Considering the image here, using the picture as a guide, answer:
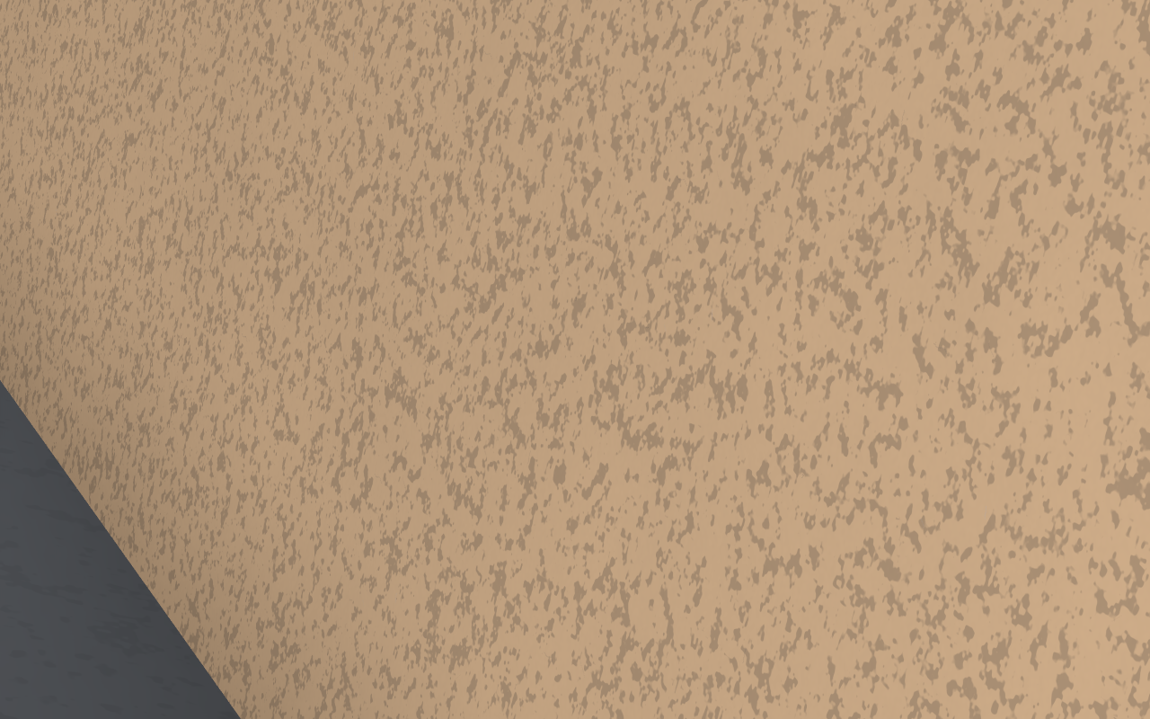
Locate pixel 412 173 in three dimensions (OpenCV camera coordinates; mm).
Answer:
(-21, -25, 410)

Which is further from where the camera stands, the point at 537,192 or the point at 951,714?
the point at 537,192

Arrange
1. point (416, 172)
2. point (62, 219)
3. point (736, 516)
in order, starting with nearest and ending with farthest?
point (736, 516)
point (416, 172)
point (62, 219)

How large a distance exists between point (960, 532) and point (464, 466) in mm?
109

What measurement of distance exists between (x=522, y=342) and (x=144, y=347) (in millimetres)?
137

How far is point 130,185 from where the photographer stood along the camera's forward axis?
0.512m

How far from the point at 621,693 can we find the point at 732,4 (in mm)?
76

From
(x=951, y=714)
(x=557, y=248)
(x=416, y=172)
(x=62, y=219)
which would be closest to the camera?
(x=951, y=714)

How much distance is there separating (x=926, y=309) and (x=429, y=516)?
0.363ft

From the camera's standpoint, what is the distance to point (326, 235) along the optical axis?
1.423ft

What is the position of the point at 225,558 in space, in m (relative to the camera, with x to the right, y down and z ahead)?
(-0.051, 0.029, 0.452)

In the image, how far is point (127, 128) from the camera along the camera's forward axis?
1.698 feet

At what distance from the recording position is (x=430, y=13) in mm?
411

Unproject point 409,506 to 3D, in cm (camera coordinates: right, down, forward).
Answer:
(-2.1, 1.9, 39.7)

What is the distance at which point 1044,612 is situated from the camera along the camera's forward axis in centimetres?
27.4

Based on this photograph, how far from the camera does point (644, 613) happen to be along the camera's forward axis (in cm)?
33.8

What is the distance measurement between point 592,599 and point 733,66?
2.46 inches

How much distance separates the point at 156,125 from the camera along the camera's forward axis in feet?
1.654

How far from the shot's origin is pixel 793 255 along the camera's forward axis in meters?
0.320

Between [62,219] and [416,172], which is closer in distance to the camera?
[416,172]

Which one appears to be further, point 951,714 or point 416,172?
point 416,172

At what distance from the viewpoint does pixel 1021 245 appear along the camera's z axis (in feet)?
0.932

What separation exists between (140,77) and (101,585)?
9.0 centimetres
